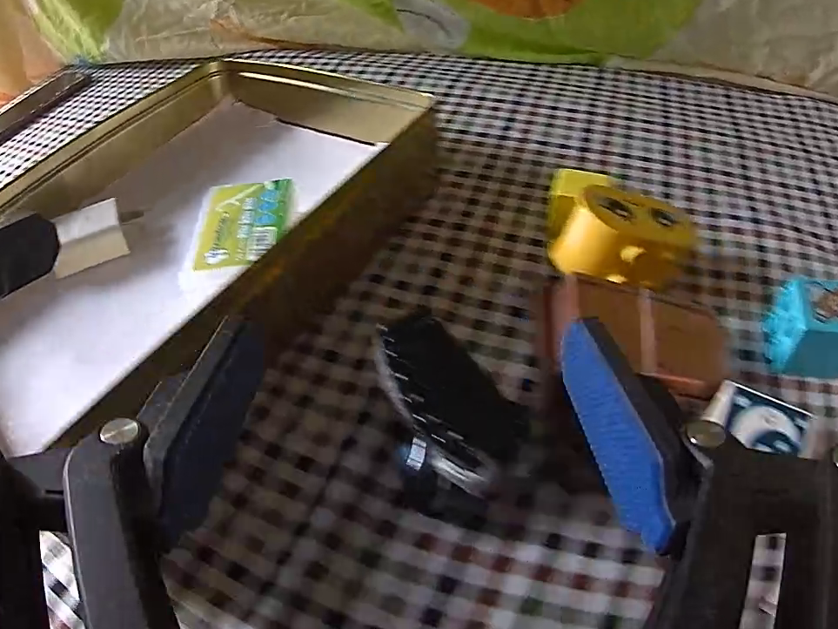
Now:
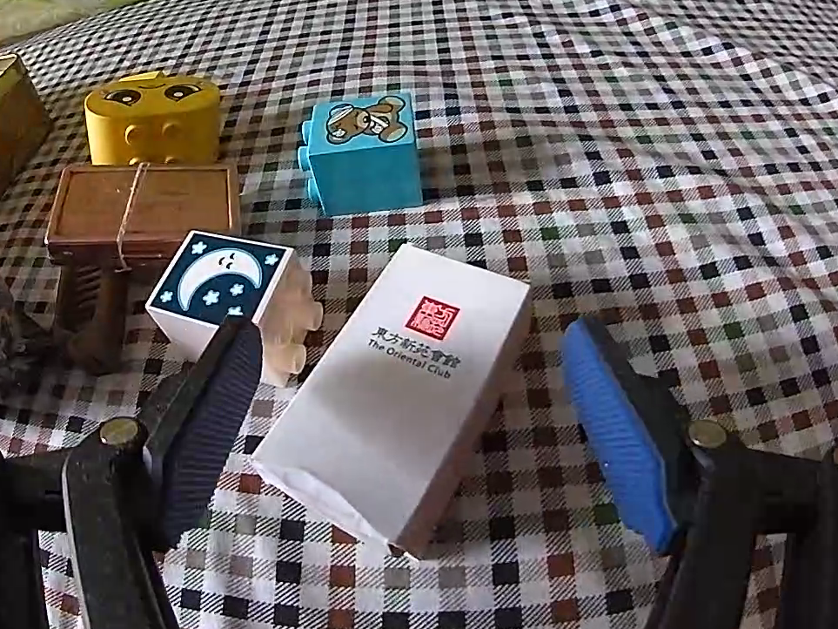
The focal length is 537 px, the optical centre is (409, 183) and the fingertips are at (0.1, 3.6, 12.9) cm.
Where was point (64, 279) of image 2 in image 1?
[549, 384]
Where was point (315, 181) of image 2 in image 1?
[792, 347]
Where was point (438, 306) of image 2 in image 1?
out of view
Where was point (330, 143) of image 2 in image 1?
[816, 320]
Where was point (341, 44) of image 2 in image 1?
[745, 193]
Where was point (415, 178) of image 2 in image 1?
out of view
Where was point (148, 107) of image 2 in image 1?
[643, 229]
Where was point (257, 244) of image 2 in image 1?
[783, 404]
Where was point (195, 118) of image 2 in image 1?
[679, 253]
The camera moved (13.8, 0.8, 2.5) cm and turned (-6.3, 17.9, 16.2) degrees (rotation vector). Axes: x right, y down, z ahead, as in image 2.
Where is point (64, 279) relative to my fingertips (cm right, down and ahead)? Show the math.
Same point in image 1: (549, 384)
Lens distortion: too large to triangulate
Estimated depth ≈ 16.7 cm
Right of the camera ≈ -12.8 cm
Down from the camera ≈ 3.5 cm
From the fingertips = (right, down, depth) - fingertips = (-12.8, 3.5, 16.7) - (0.1, 3.6, 12.9) = (-12.9, -0.1, 3.8) cm
Between the fingers? no
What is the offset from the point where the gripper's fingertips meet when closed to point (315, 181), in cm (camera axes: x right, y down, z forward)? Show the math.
Same point in image 1: (792, 347)
Lens distortion: too large to triangulate
Estimated depth ≈ 18.9 cm
Right of the camera = (x - centre x) · depth / focal length = (315 - 409) · 18.9 / 537 = -3.3 cm
Down from the camera = (y - centre y) · depth / focal length = (181 - 183) · 18.9 / 537 = -0.1 cm
From the fingertips = (right, down, depth) - fingertips = (-3.3, -0.1, 18.9) - (0.1, 3.6, 12.9) = (-3.4, -3.7, 6.0) cm
Between the fingers? no
